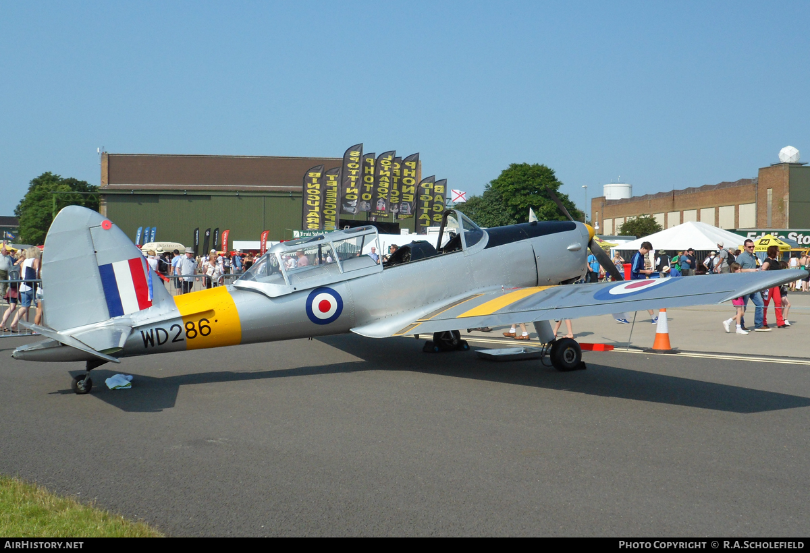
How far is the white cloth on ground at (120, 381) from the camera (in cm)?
746.9
